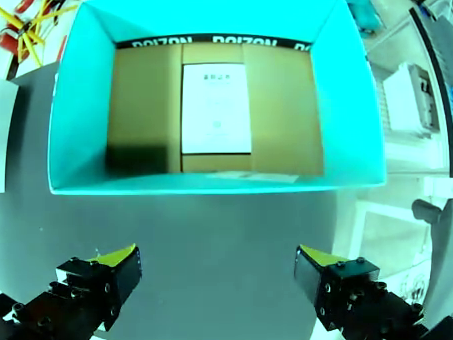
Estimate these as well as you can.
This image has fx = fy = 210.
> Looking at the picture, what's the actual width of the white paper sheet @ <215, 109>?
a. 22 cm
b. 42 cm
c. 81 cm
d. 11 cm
d
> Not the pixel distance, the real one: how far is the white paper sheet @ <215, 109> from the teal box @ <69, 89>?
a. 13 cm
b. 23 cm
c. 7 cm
b
